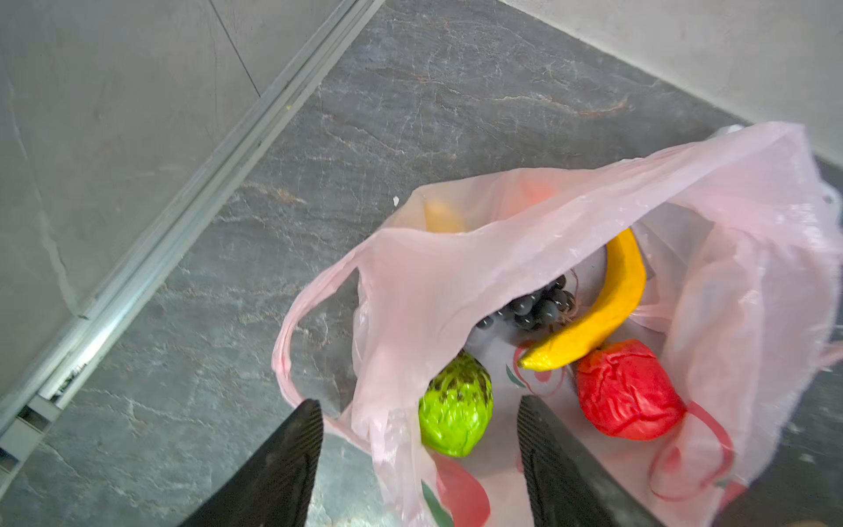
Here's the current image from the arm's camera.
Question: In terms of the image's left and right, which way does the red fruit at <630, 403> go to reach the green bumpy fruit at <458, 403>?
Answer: Left.

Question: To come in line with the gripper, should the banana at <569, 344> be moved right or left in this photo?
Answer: Left.

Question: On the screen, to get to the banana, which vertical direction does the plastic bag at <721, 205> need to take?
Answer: Down.

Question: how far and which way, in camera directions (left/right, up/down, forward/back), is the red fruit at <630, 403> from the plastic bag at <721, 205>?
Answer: 7.5cm left, 14.0cm down, 0.6cm back.

